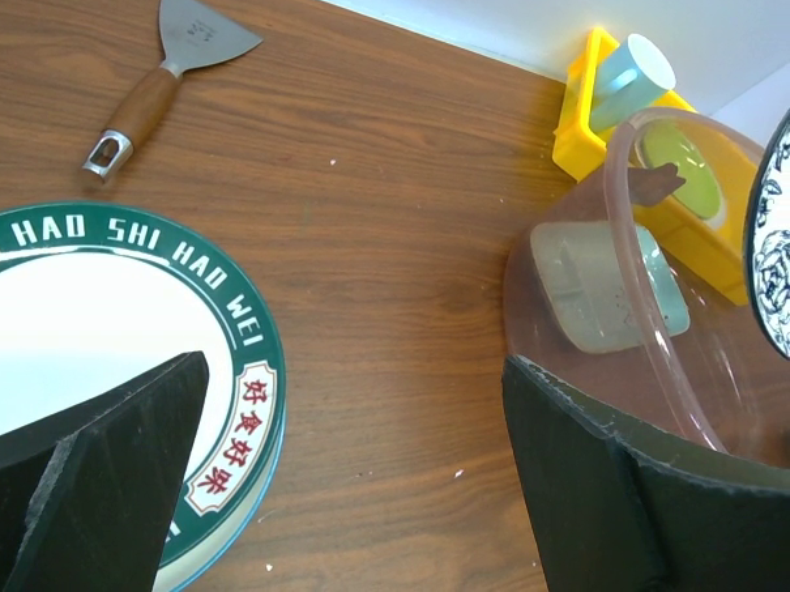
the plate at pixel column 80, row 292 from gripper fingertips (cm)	20.8
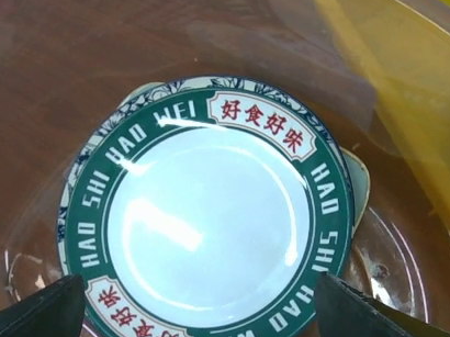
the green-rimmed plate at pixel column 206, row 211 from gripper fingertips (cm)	16.8
